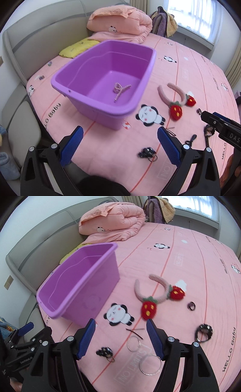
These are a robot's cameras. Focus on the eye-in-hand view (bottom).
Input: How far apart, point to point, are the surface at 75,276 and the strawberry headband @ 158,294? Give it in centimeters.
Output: about 42.4cm
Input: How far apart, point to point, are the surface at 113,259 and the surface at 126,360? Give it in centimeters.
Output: about 37.1cm
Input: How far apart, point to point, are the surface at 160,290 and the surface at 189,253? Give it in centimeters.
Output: about 44.3cm
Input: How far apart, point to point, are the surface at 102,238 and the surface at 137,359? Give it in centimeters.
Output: about 99.1cm
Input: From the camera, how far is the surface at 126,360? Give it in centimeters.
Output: about 25.2cm
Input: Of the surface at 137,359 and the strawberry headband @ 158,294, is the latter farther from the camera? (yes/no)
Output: yes
